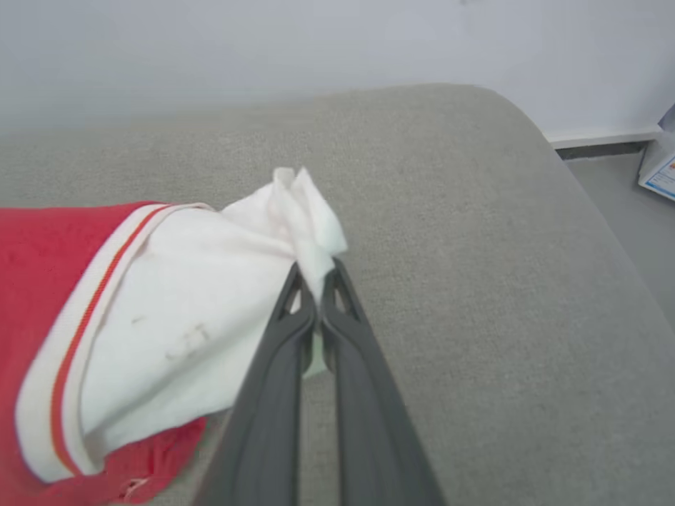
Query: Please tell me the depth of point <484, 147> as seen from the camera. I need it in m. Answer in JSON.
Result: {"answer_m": 0.355}
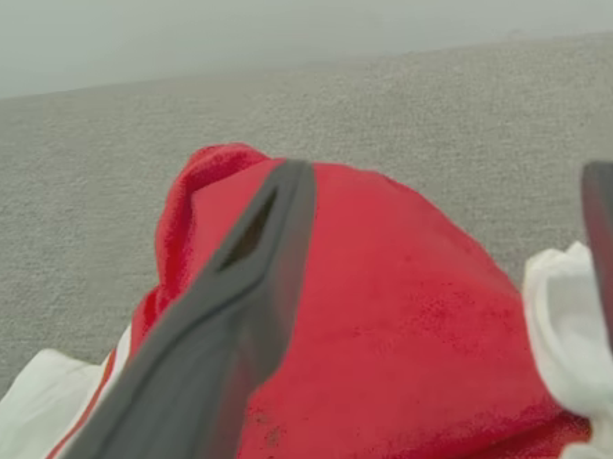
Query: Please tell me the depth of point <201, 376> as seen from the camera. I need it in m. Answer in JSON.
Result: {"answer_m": 0.079}
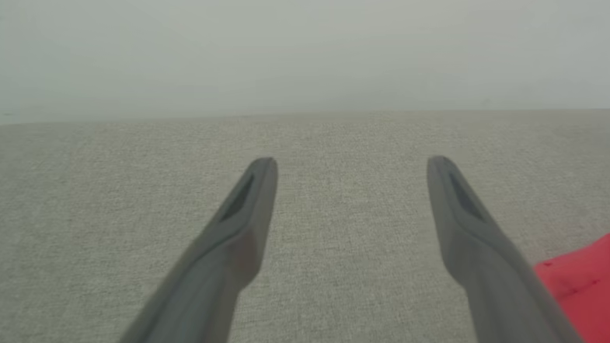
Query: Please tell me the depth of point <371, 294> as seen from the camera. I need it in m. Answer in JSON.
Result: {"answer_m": 0.226}
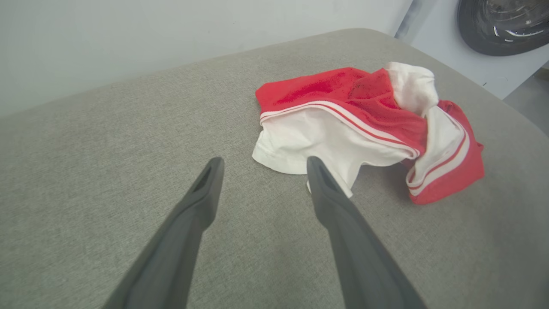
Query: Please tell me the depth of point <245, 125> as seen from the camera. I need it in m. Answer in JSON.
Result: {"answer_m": 0.253}
